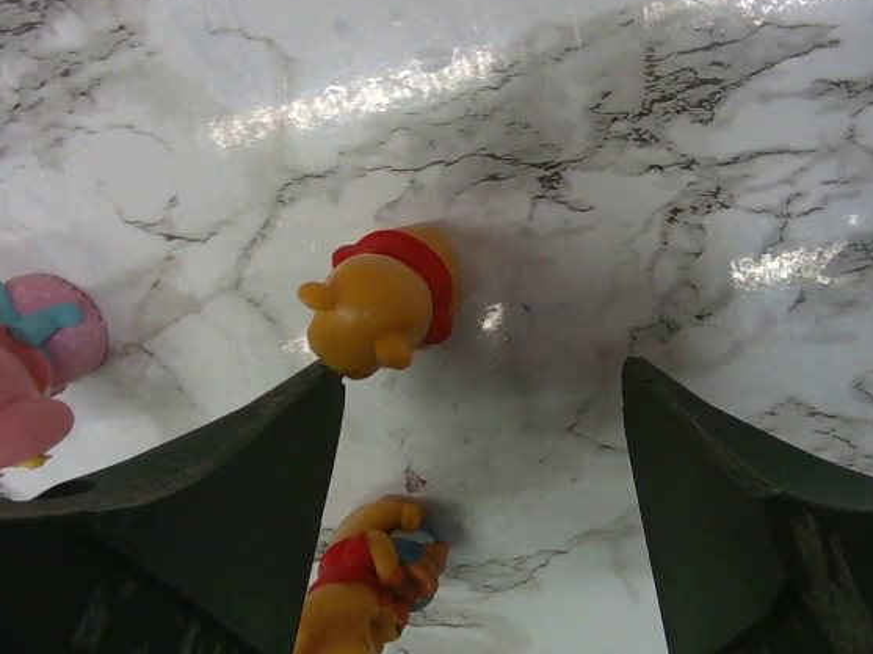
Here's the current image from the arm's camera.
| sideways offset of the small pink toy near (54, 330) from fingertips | left: 121 millimetres |
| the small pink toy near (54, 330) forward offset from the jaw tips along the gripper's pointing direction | 22 millimetres |
